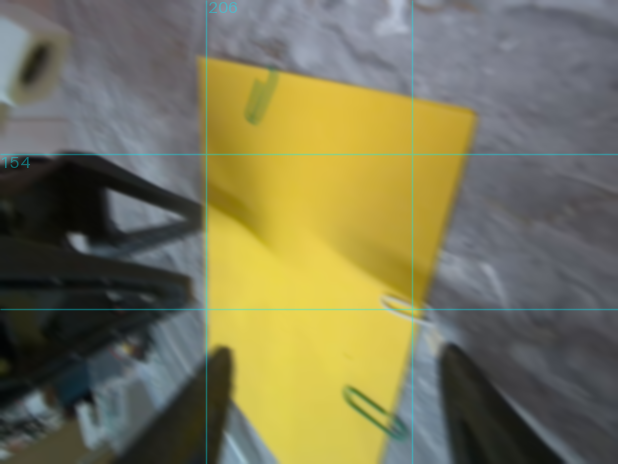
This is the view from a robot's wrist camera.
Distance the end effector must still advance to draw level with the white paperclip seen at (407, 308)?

approximately 0.8 inches

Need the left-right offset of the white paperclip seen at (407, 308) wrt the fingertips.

1.0 inches to the right

